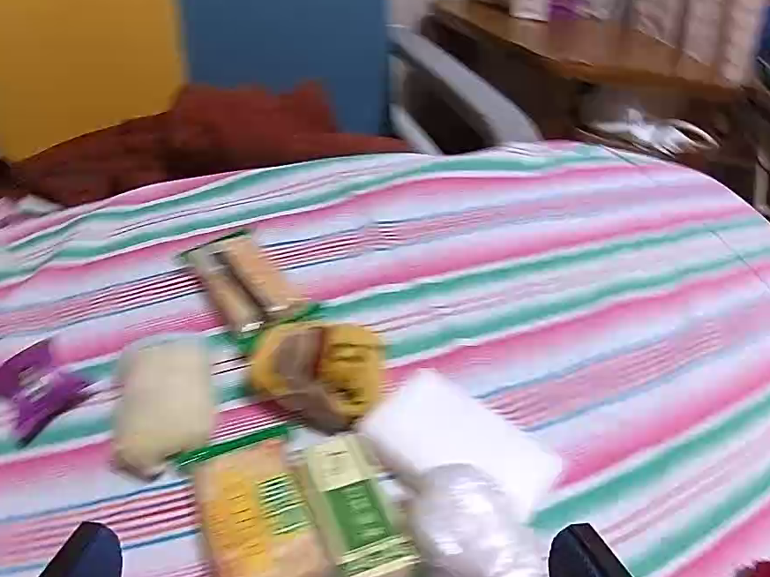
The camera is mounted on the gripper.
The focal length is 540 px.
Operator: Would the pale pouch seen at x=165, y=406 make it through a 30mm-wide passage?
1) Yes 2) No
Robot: 2)
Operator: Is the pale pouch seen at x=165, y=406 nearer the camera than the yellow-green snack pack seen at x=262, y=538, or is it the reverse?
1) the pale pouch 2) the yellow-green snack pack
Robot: 2)
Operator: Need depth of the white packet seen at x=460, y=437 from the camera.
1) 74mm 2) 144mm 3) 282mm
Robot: 3)
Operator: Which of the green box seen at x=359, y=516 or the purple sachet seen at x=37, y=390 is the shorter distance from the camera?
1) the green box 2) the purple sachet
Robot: 1)
